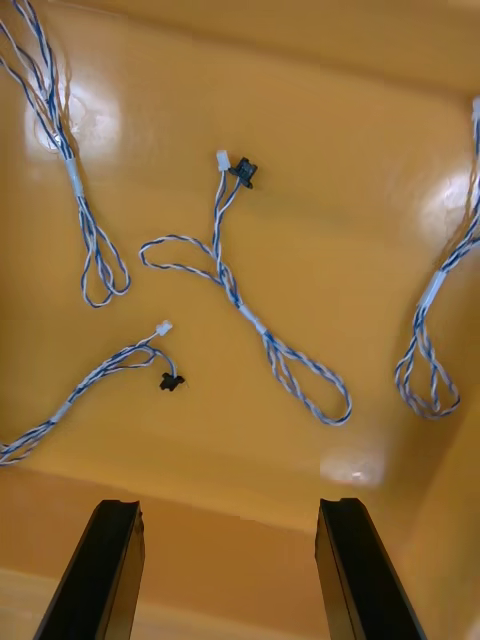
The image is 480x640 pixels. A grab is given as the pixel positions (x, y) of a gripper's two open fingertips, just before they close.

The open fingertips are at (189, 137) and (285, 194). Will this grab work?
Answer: Yes

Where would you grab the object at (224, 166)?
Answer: [[203, 128], [268, 209]]

